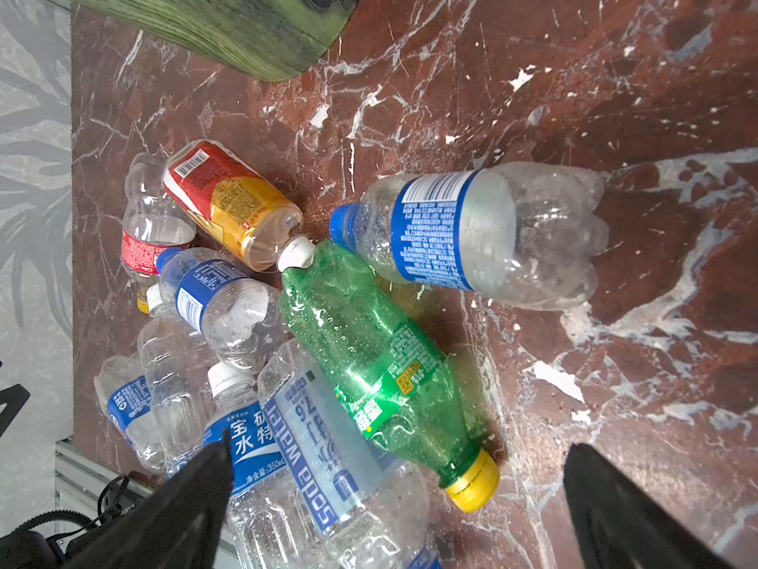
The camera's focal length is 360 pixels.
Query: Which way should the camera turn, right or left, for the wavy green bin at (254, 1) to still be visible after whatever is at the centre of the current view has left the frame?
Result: Left
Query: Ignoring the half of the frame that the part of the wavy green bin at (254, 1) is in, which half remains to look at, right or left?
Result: Right
